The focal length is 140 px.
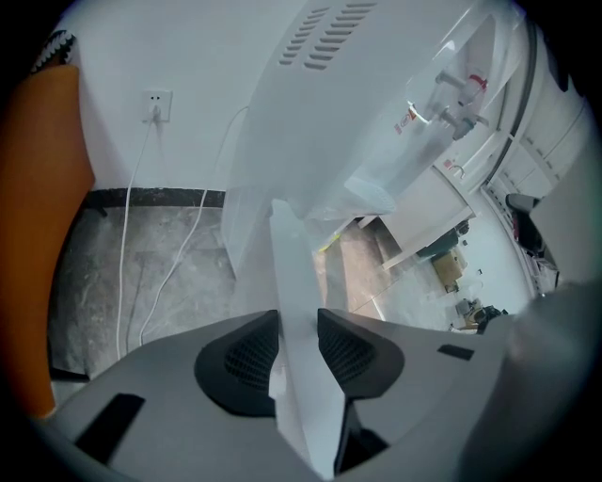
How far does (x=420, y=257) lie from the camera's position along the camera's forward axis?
1.751m

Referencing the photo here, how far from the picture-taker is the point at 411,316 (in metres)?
0.860

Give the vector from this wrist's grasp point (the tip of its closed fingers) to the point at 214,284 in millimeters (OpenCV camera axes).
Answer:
(-282, 89, 302)

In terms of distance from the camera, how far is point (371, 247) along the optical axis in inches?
43.46

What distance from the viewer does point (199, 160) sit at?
1.253 feet

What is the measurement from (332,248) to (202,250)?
2.195 ft

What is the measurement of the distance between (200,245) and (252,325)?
0.514m

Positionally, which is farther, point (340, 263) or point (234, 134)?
point (340, 263)

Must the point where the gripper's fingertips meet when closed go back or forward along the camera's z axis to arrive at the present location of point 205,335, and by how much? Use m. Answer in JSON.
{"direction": "back", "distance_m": 0.057}

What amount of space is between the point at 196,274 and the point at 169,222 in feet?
0.811

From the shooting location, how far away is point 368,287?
2.613 feet

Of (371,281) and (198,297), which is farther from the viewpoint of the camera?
(371,281)

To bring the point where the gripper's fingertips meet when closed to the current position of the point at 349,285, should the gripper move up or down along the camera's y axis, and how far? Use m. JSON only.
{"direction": "down", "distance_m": 0.190}

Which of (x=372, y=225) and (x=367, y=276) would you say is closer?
(x=367, y=276)

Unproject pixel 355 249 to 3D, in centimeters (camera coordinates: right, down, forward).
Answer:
(39.4, 5.6, 96.0)

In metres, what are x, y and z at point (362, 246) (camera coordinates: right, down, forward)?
(0.488, 0.039, 1.038)

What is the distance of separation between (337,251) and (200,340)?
83.6 cm

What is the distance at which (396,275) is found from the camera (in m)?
1.071

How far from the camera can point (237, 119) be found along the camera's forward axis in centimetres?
32.5

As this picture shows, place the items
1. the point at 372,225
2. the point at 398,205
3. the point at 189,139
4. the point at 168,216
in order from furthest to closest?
the point at 372,225 → the point at 398,205 → the point at 168,216 → the point at 189,139

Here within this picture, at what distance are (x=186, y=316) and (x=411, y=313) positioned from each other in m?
1.396

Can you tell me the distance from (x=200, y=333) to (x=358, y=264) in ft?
3.096

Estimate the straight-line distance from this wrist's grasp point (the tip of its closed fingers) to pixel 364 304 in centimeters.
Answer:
75.3

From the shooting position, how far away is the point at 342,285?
704 millimetres

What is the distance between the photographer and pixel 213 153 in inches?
15.20

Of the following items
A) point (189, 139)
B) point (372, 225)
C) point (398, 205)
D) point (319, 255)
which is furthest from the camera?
point (372, 225)

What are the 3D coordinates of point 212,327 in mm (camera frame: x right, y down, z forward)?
(-46, 45, 61)
